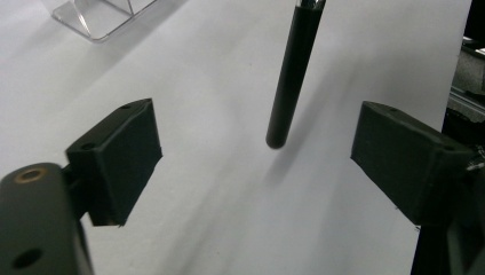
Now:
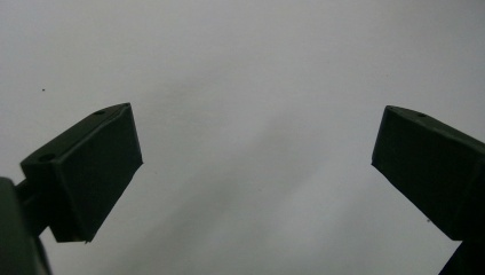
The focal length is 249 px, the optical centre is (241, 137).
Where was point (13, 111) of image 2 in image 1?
out of view
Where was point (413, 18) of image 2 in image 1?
[248, 134]
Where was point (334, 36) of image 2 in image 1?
[142, 208]
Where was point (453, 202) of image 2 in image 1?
on the gripper
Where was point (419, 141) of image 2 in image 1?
on the gripper
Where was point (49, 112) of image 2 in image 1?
out of view
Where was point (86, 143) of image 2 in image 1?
on the gripper
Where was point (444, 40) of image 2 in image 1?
[288, 157]
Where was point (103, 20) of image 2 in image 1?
out of view
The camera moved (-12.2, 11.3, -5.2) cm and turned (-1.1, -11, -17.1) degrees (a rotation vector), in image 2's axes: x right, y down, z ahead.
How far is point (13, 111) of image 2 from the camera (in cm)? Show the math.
Same point in image 1: out of view, so can't triangulate
Estimated depth ≈ 16.0 cm
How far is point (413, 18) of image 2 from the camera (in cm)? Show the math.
Same point in image 1: (248, 134)
Lens distortion: small
With the camera's turn undone = (248, 134) rotated by (1.1, 11, 17.1) degrees = (297, 139)
Disparity in y = 139 − 18 = 121 px
Pixels from centre = 139 − 137 = 2 px
Depth = (focal length × move down − pixels from centre × move ahead) ÷ disparity = (249 × 11.3 − 2 × (-5.2)) ÷ 121 = (2813.7 − (-10.4)) ÷ 121 = 2824.1 ÷ 121 = 23.3 cm
